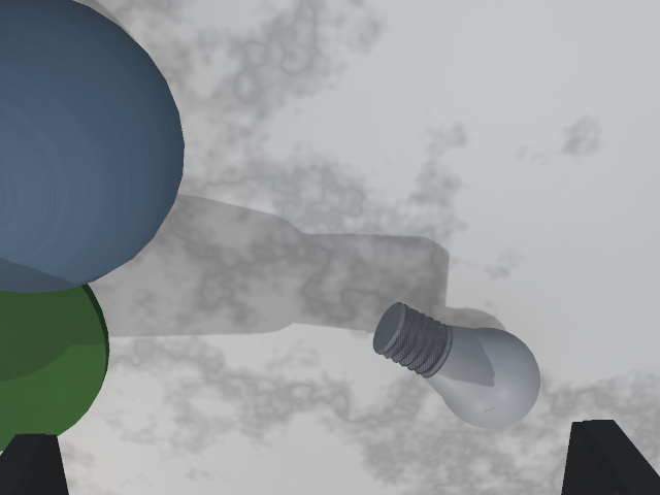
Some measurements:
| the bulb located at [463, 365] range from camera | 18.2 cm. |
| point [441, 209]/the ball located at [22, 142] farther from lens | Point [441, 209]. |
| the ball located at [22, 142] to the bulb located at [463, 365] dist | 12.7 cm. |
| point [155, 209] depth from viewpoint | 13.8 cm. |
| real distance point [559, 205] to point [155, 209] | 11.7 cm. |
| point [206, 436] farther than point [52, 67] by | 10.2 cm. |
